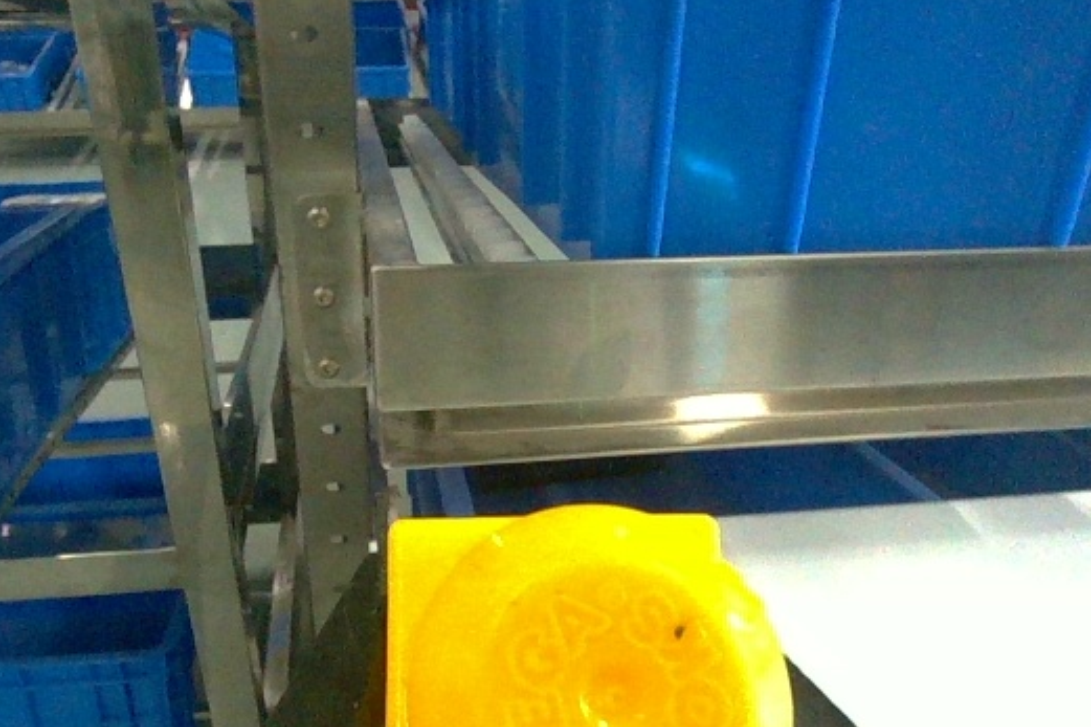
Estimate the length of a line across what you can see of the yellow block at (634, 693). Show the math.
Actual size ≈ 3.3 cm
Opposite edges: (388, 693), (790, 693)
Size in the image = 790 - 388 = 402 px
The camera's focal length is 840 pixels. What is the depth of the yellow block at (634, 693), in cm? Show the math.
Distance = focal length · actual size / size in the image = 840 · 3.3 / 402 = 6.9 cm
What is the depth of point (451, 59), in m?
0.802
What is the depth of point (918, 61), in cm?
35.6
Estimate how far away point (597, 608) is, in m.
0.066
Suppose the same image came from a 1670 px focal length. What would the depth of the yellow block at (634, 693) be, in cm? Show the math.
Distance = focal length · actual size / size in the image = 1670 · 3.3 / 402 = 13.7 cm
